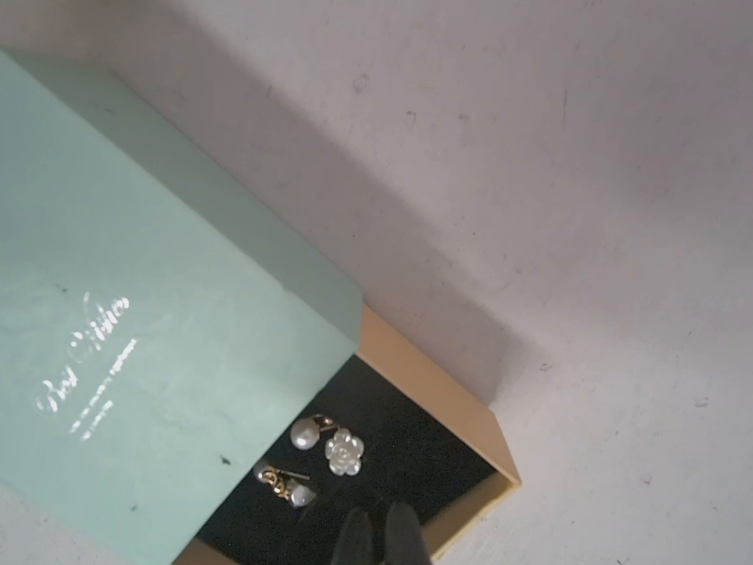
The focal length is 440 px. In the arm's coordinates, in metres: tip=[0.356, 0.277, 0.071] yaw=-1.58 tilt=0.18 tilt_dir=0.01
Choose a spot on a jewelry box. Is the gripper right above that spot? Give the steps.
Jewelry box: pixel (98, 292)
Going straight down, the gripper lands at: (351, 412)
Gap right in the picture: about -0.057 m
Gap up in the picture: about 0.043 m
Picture right, in the arm's axes = (cos(yaw), sin(yaw)) = (cos(-1.58), sin(-1.58)) = (-0.009, -1.000)
Picture up, in the arm's axes = (-sin(yaw), cos(yaw)) = (1.000, -0.009)
Move = gap right * picture right + gap up * picture up = -0.057 * (-0.009, -1.000) + 0.043 * (1.000, -0.009) = (0.044, 0.057) m
Target = tip + move = (0.356, 0.277) + (0.044, 0.057) = (0.400, 0.334) m
Length of the move = sqrt(0.044^2 + 0.057^2) = 0.072 m
Lined up (within 0.02 m)? 0.072 >= 0.02, so no
